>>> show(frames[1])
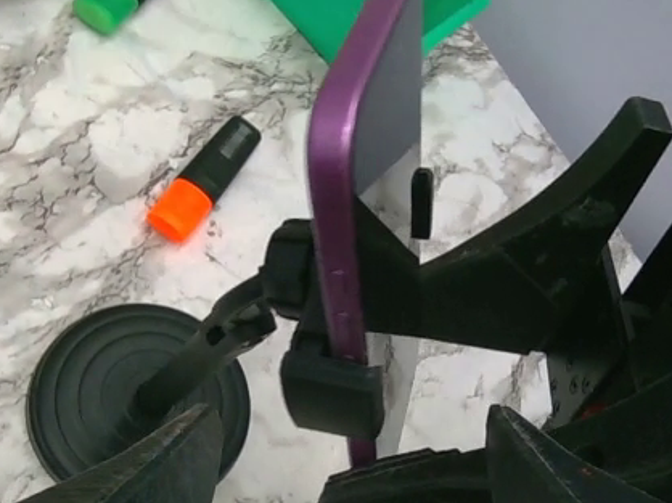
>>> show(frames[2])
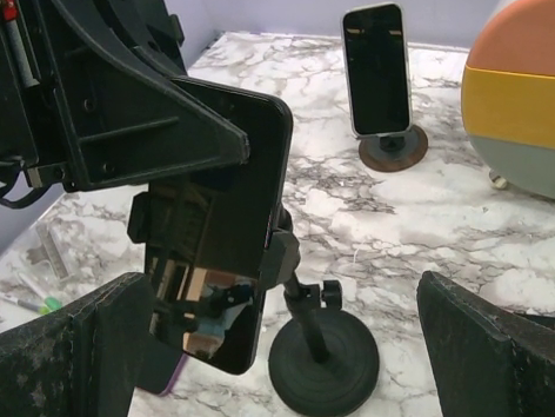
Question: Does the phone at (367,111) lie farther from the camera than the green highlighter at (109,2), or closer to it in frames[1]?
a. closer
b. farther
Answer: a.

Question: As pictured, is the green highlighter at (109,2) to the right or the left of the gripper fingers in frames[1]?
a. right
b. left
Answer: b.

